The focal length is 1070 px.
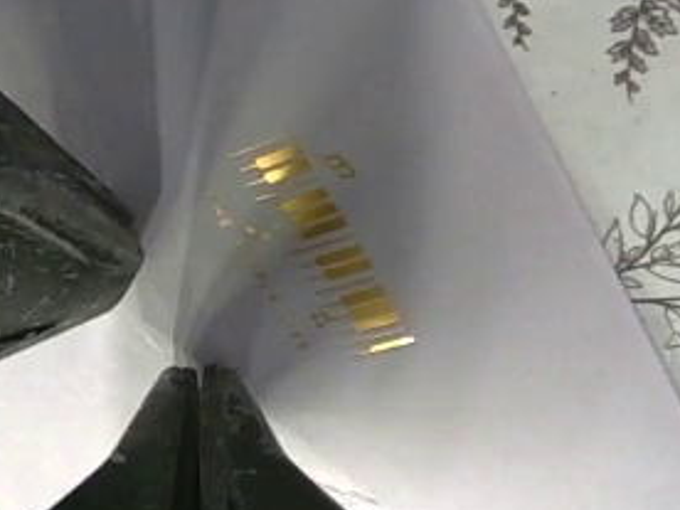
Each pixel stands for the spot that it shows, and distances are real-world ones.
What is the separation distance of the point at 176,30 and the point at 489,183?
41mm

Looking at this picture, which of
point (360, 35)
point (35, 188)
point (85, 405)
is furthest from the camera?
point (85, 405)

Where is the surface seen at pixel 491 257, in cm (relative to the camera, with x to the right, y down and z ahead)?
(1.8, 0.0, 13.2)

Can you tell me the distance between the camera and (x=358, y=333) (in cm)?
14.1

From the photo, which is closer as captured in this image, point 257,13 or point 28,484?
point 257,13

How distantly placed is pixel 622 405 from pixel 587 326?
1.3cm

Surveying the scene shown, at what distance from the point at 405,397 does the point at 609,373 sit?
2.6 centimetres

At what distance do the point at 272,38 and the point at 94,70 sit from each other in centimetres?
2.3

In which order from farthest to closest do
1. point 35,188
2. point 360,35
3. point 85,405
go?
point 85,405
point 360,35
point 35,188

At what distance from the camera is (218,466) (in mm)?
103

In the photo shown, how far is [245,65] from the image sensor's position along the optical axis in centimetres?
12.5

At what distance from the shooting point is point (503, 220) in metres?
0.13

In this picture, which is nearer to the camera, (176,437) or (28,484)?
(176,437)

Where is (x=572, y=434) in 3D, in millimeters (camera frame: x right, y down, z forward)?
(30, 23, 143)

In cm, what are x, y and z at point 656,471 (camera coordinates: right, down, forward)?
(4.0, 2.8, 14.4)

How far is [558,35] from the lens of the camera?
4.58 inches

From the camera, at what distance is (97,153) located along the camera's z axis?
0.443 ft

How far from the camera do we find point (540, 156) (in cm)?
12.4

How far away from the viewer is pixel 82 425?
0.16 metres

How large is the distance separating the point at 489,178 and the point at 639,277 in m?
0.02

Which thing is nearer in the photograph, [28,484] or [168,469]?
[168,469]

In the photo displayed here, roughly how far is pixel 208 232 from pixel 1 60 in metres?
0.03

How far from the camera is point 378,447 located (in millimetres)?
150
